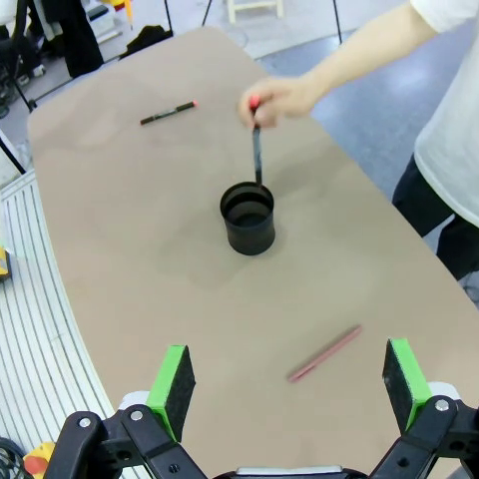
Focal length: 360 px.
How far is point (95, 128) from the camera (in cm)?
74.2
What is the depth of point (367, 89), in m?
2.123
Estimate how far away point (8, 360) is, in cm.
64.0
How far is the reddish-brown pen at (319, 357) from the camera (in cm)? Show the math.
True size ~ 13.9 cm
Edges: (289, 380), (361, 326)
Apparent size = sqrt((361 - 289)**2 + (380 - 326)**2) = 90 px
Distance = focal length * true size / apparent size = 360 * 13.9 / 90 = 55.6 cm
